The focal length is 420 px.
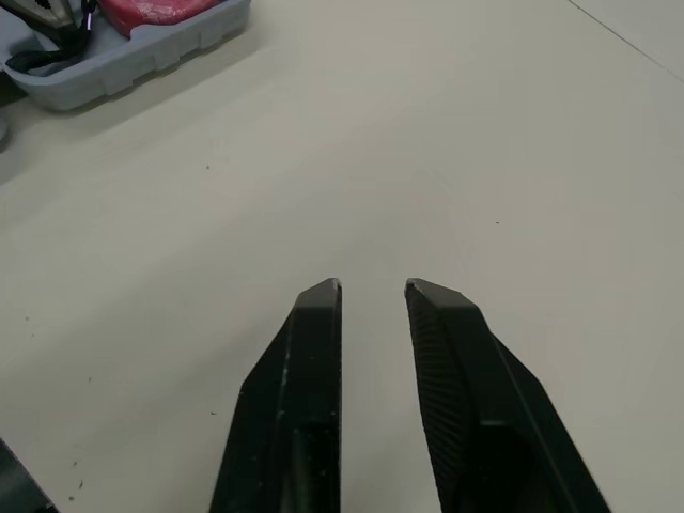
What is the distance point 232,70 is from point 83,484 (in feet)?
0.58

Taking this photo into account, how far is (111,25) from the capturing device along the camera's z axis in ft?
0.64

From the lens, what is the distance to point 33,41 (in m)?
0.17

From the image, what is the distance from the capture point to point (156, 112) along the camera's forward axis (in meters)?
0.18

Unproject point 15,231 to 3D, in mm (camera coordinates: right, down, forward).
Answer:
(-121, -11, 152)

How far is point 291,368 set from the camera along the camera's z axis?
65 millimetres

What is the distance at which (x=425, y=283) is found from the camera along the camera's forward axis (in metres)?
0.09

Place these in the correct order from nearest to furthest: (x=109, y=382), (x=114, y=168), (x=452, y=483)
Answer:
1. (x=452, y=483)
2. (x=109, y=382)
3. (x=114, y=168)

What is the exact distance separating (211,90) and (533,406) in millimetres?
190

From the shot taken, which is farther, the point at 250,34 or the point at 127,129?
the point at 250,34

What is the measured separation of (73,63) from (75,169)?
0.06m

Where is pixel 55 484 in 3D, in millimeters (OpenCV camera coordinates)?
(-86, 67, 124)

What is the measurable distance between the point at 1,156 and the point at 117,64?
0.06 metres

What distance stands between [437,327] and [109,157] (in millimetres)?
159

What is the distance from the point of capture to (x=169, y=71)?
0.638ft

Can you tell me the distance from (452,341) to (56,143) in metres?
0.18

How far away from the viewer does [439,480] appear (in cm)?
7.4

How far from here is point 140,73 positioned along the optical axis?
7.24 inches

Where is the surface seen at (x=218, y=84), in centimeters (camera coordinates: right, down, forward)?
(-5.9, -8.3, 19.5)

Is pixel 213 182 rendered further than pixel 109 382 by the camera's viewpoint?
Yes

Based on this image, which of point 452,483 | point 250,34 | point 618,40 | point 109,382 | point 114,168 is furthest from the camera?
point 618,40

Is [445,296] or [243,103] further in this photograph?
[243,103]

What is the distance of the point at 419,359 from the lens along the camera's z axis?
8.6cm
